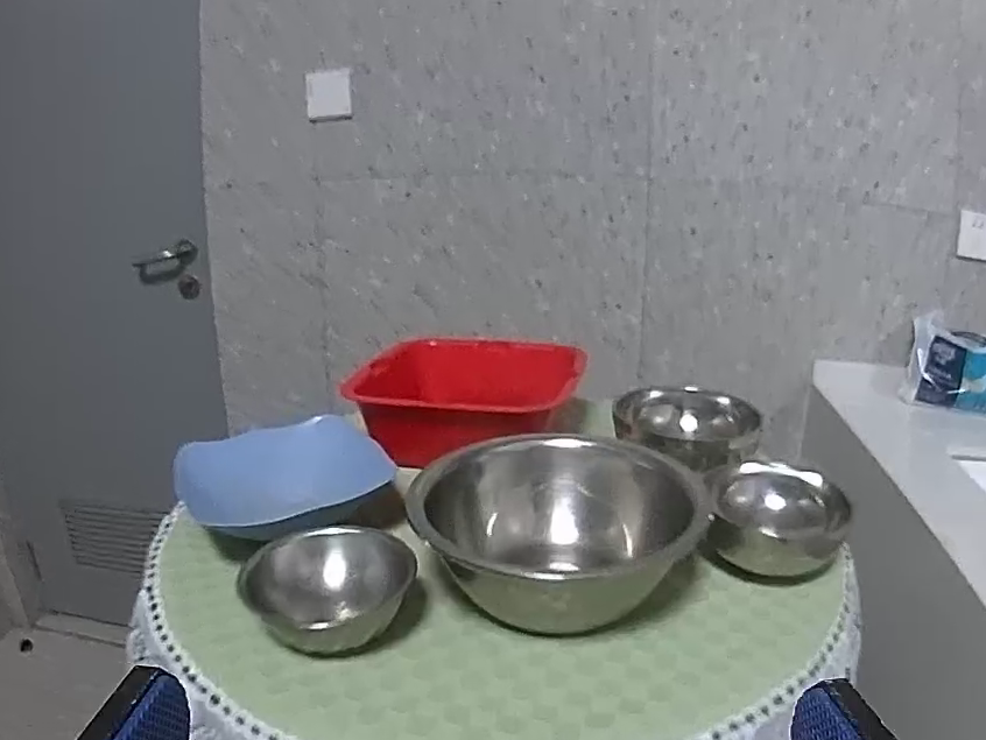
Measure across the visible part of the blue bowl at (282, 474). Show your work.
Real span ≈ 18.6 cm
Opposite edges: (178, 502), (388, 458)
Apparent span = √((388 - 178)² + (502 - 458)²) = 215 px
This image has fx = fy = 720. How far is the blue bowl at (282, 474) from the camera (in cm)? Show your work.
Distance = focal length · real span / apparent span = 720 · 18.6 / 215 = 62.3 cm
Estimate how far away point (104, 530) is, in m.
1.743
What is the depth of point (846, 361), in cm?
121.5
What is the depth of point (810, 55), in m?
1.009
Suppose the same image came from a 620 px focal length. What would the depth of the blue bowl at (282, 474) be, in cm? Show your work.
Distance = focal length · real span / apparent span = 620 · 18.6 / 215 = 53.6 cm
